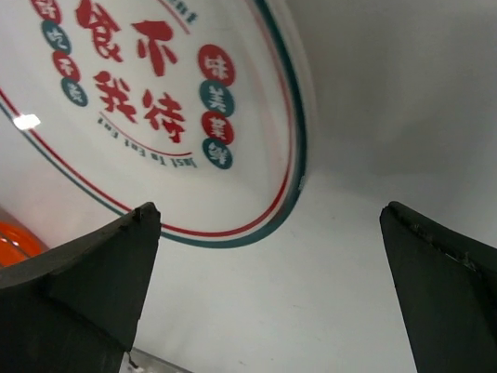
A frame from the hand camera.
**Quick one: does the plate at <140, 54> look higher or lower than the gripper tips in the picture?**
higher

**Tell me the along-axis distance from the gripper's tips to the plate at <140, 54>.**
approx. 6.9 cm

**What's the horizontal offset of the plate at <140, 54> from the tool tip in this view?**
left by 6.1 cm

